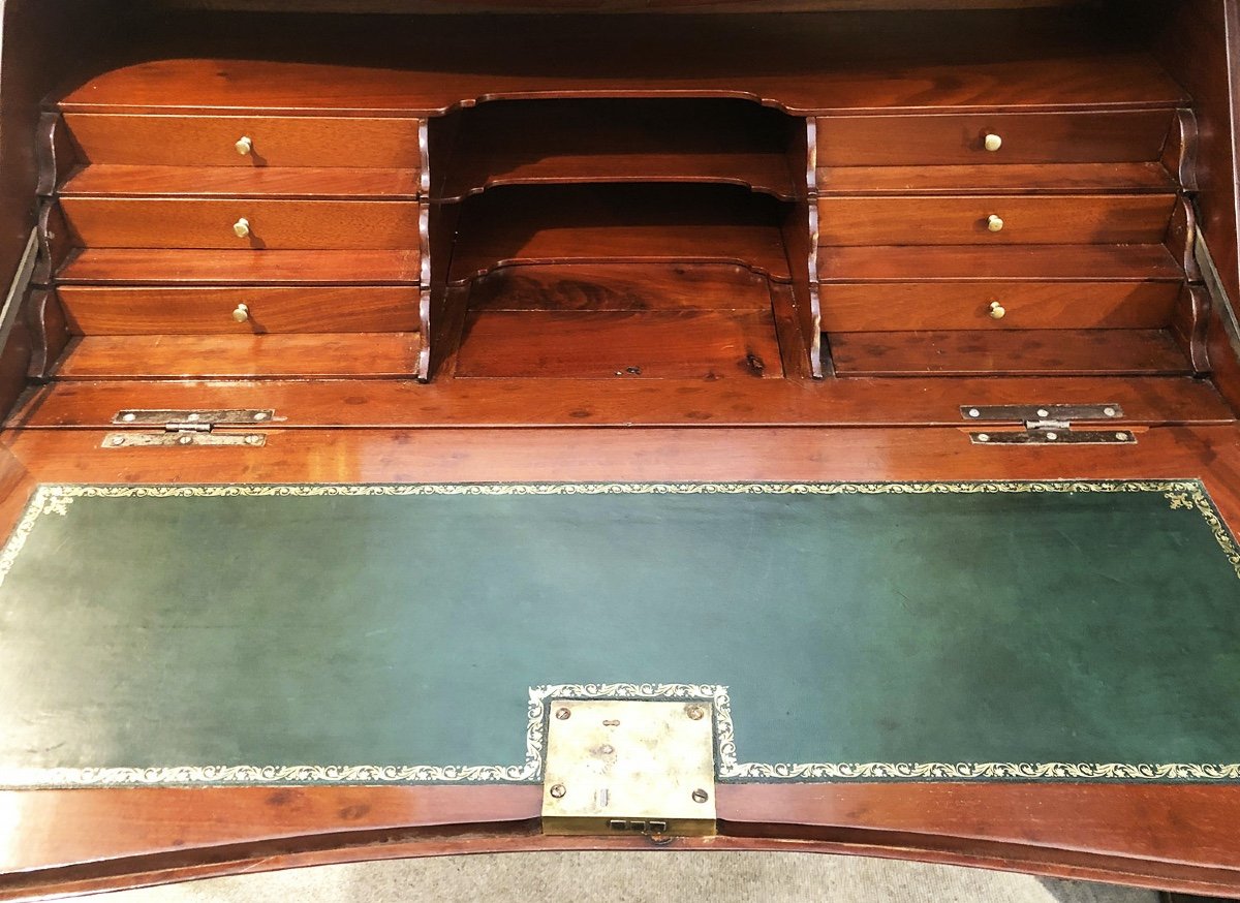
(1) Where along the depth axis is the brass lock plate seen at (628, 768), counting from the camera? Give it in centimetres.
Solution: 68.5 centimetres.
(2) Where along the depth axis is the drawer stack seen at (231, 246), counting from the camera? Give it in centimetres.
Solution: 86.6 centimetres.
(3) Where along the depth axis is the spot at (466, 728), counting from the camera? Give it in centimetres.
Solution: 69.9 centimetres.
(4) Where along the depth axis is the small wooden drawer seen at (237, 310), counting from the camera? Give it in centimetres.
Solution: 86.2 centimetres.
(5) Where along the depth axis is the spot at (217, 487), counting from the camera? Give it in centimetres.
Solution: 80.1 centimetres.
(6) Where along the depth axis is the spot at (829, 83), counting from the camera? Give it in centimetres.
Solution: 86.2 centimetres.
